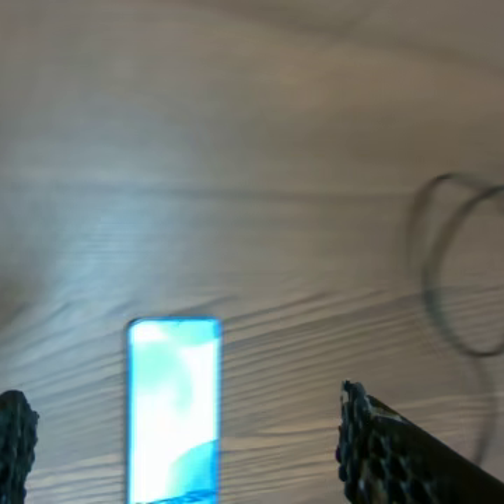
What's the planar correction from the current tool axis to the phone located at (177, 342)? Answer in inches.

0.4 inches left; 5.9 inches down

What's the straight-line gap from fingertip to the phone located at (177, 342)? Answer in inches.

10.5 inches

